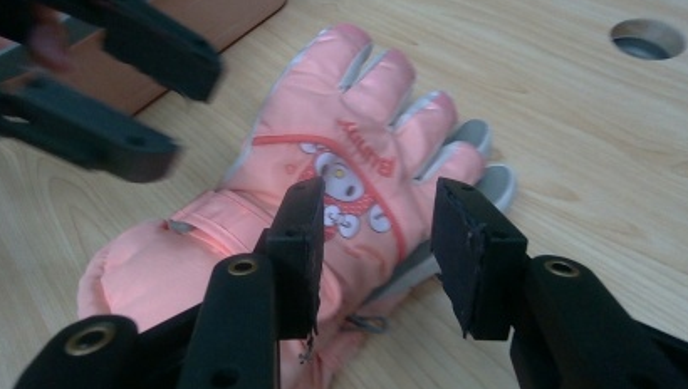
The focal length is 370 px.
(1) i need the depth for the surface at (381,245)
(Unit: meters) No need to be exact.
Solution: Measured from the camera, the surface at (381,245) is 0.15 meters away.
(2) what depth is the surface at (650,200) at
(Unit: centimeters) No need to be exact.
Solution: Along the camera's viewing axis, the surface at (650,200) is 21 centimeters out.
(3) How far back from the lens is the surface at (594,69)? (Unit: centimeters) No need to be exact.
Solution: Seen from the camera, the surface at (594,69) lies at a depth of 27 centimeters.
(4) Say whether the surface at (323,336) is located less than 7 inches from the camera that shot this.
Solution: yes
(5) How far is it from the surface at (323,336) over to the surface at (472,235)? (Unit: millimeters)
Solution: Going straight from the surface at (323,336) to the surface at (472,235) covers 87 millimeters.
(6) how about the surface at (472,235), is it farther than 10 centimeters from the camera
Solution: no
